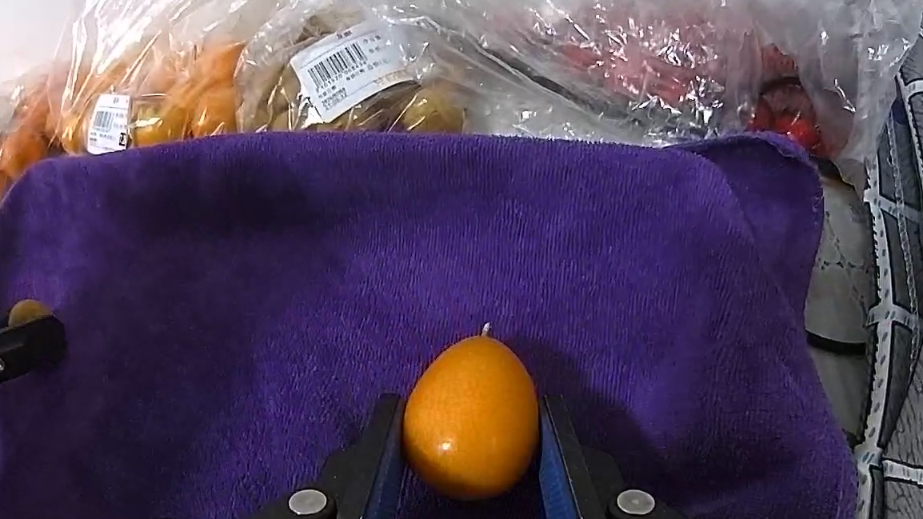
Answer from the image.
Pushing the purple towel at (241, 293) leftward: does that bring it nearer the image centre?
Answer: no
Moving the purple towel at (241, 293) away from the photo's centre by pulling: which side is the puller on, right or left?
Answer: left
